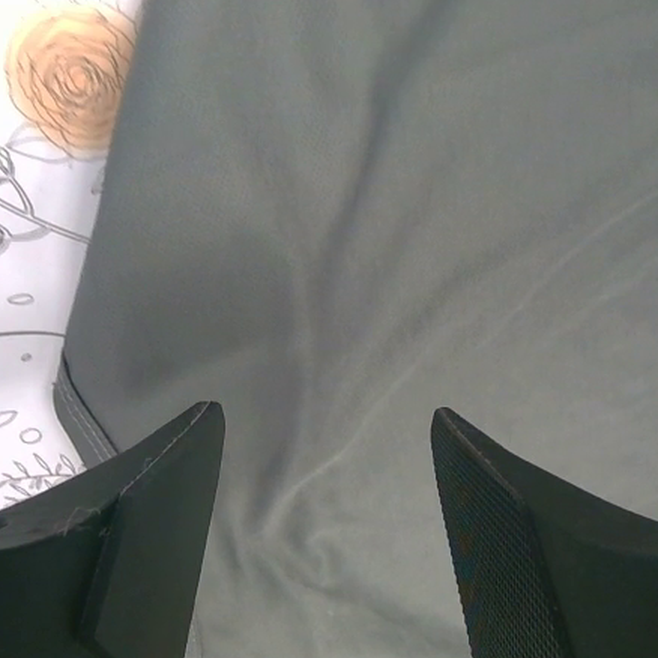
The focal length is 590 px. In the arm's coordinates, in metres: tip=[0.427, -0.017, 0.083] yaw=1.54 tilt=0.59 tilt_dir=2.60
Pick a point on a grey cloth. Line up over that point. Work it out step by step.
Grey cloth: pixel (514, 205)
Going straight down, the gripper lands at: (266, 332)
Offset right in the picture ≈ 0.097 m
Offset up in the picture ≈ 0.041 m
Picture right, in the arm's axes = (cos(yaw), sin(yaw)) = (cos(1.54), sin(1.54)) = (0.031, 1.000)
Picture up, in the arm's axes = (-sin(yaw), cos(yaw)) = (-1.000, 0.031)
Move = offset right × picture right + offset up × picture up = 0.097 × (0.031, 1.000) + 0.041 × (-1.000, 0.031) = (-0.038, 0.098) m
Target = tip + move = (0.427, -0.017) + (-0.038, 0.098) = (0.389, 0.081) m
Distance to move = √((-0.038)² + 0.098²) = 0.105 m
Lined up before the move (within 0.02 m)? 0.105 ≥ 0.02, so no
